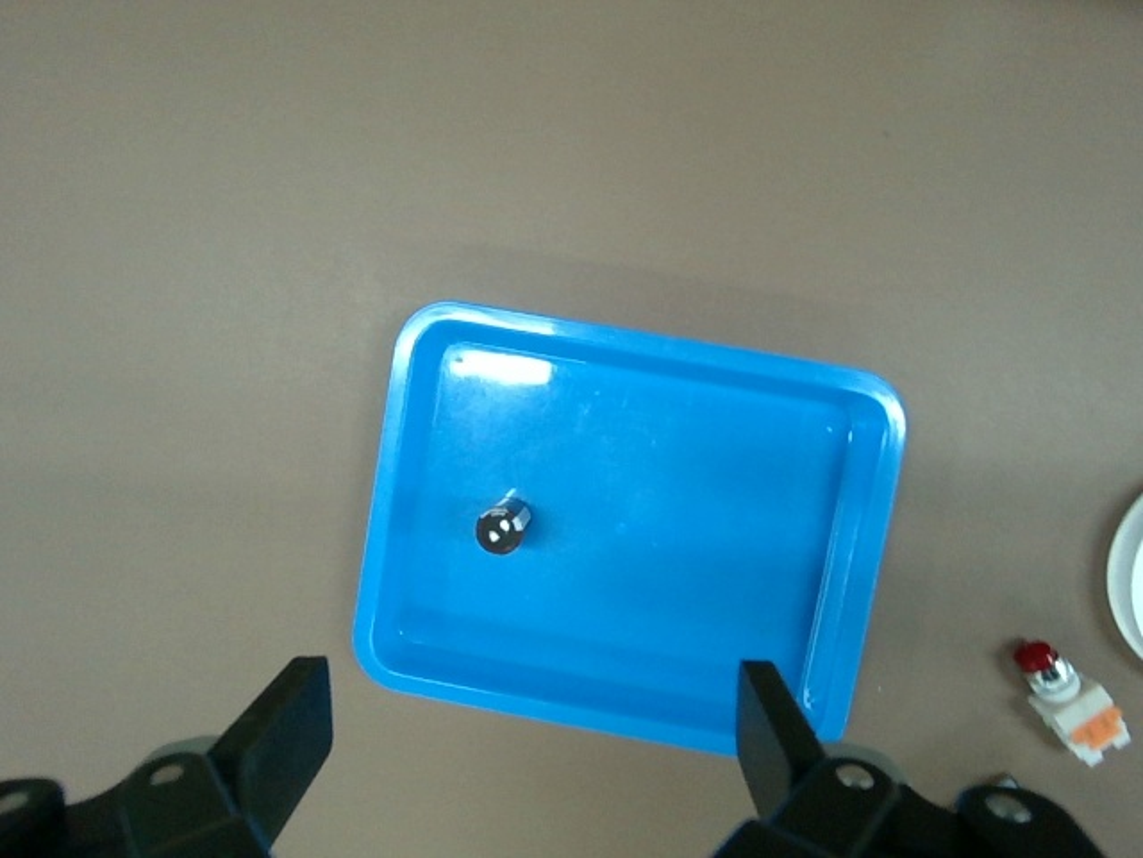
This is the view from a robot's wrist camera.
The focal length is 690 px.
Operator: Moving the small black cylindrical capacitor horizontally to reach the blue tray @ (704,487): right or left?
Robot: right
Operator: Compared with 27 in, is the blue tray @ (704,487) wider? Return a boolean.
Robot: false
